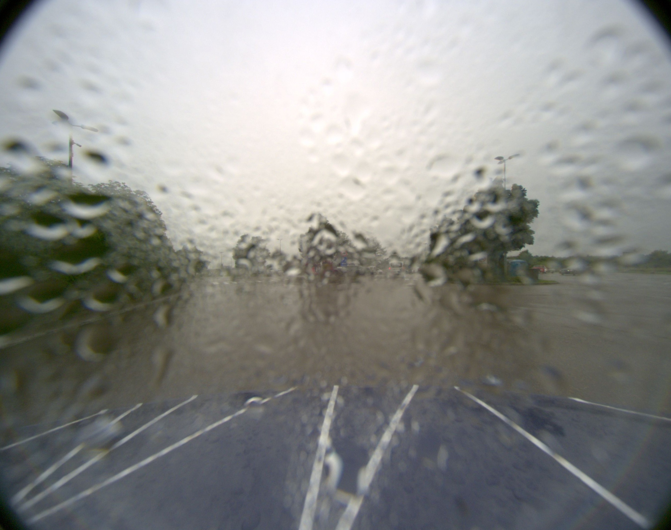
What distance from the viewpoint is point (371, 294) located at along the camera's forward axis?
1312cm

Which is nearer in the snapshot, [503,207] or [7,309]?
[7,309]

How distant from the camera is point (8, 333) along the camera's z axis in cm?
614

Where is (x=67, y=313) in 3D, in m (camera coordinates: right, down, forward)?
(-8.91, 1.51, 7.79)

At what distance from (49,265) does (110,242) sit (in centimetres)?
308

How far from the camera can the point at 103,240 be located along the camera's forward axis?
9.65 m

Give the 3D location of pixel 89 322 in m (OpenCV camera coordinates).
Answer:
(-7.76, 1.73, 7.39)

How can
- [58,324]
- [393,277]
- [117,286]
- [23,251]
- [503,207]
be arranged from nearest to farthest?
[23,251]
[58,324]
[117,286]
[503,207]
[393,277]

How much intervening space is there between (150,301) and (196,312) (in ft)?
17.0

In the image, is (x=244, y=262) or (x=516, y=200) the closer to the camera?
(x=516, y=200)

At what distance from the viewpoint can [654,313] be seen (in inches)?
280

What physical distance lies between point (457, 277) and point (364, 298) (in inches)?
429

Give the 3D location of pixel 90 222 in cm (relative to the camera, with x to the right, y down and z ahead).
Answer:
(-1228, -223, 1177)

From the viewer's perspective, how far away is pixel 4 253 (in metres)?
6.04

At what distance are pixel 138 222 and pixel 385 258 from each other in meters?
66.5

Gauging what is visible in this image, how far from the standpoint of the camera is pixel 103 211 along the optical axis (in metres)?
12.8

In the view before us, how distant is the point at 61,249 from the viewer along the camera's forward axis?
7.74 meters

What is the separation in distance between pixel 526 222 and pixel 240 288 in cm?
2087

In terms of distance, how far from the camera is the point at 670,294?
11118mm

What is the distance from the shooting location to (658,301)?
29.3ft

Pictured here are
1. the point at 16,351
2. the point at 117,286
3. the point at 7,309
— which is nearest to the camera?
the point at 16,351

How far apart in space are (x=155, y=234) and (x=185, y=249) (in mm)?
30560
